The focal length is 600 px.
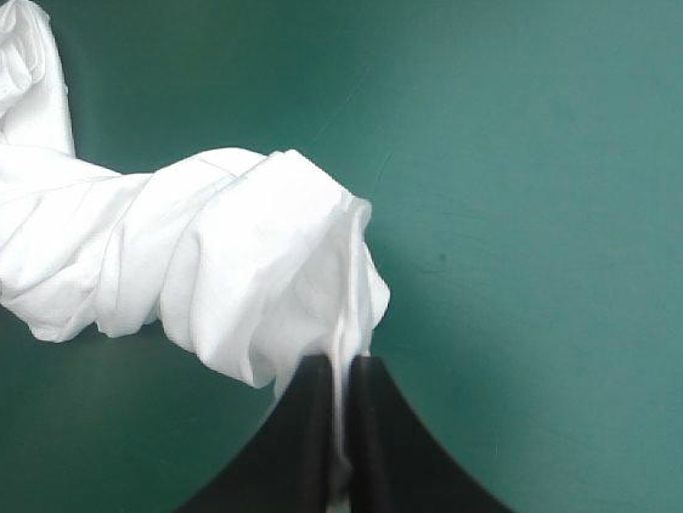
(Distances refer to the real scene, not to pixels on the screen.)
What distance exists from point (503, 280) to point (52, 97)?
0.994ft

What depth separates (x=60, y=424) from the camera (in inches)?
14.24

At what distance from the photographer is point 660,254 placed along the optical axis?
312 mm

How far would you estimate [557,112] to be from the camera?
1.089 feet

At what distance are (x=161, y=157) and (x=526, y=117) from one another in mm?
220

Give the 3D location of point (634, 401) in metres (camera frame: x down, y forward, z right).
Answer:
(0.072, 0.304, 0.145)

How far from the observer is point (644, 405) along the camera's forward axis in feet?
0.99

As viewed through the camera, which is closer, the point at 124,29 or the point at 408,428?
the point at 408,428

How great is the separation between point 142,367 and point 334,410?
11.03 inches

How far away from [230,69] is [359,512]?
331 mm

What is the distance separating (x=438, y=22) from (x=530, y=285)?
16.2 cm

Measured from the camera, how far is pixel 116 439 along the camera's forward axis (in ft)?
1.16

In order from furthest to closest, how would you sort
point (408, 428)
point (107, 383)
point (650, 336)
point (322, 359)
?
point (107, 383) > point (650, 336) > point (322, 359) > point (408, 428)

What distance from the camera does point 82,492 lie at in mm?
353

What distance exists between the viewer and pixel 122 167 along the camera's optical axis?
379mm

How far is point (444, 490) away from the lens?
0.07 m

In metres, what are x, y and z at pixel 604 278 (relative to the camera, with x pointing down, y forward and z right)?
(0.012, 0.315, 0.136)

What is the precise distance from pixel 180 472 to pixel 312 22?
27.7cm

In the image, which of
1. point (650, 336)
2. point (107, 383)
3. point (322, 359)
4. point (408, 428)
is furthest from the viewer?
point (107, 383)

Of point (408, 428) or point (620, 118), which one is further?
point (620, 118)

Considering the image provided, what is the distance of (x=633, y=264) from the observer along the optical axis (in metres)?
0.31

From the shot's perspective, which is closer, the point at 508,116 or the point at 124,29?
the point at 508,116

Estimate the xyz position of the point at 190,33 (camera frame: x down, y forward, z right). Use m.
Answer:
(-0.144, 0.384, -0.097)
